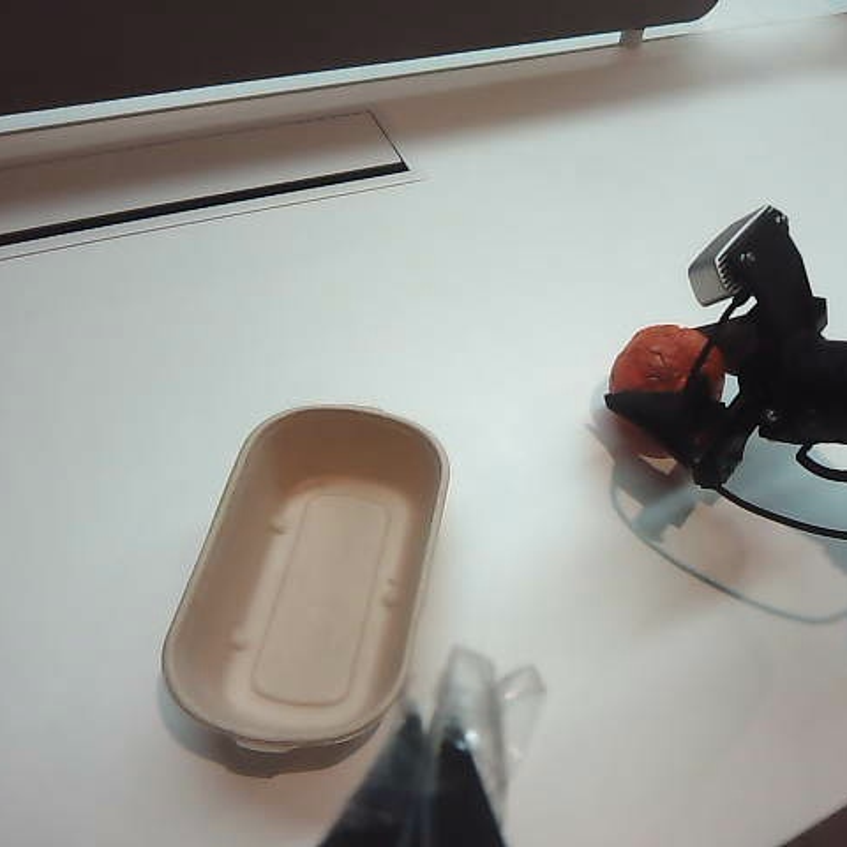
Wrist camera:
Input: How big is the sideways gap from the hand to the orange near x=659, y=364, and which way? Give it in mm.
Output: 100 mm right
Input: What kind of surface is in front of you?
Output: It is a smooth white tabletop.
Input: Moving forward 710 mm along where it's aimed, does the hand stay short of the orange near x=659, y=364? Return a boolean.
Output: false
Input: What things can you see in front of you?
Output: An empty beige container, a round orange-red object, a black robot gripper with a camera and cables, and a dark panel.
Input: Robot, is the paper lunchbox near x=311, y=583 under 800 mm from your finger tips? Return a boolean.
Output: true
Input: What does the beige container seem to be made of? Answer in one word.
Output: Paper
